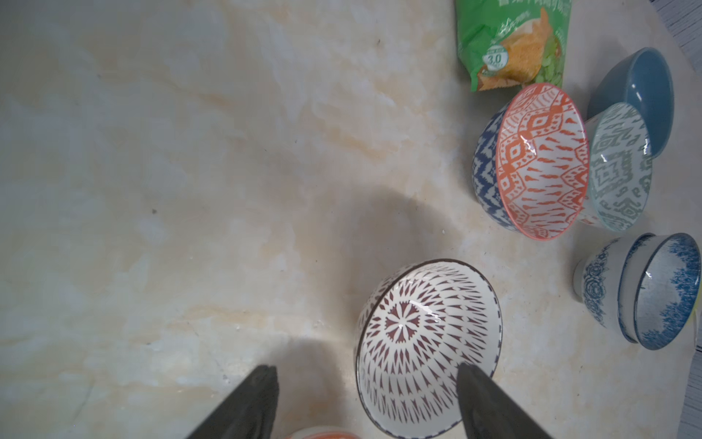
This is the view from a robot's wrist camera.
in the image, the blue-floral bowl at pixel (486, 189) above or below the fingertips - Above.
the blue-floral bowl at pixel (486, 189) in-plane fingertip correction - Right: 0.102 metres, up: 0.026 metres.
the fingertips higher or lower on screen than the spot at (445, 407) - Higher.
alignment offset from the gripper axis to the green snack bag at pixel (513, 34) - Right: 0.125 metres, up: 0.129 metres.
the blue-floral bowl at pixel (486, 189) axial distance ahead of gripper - 0.123 metres.
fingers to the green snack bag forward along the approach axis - 0.179 metres.
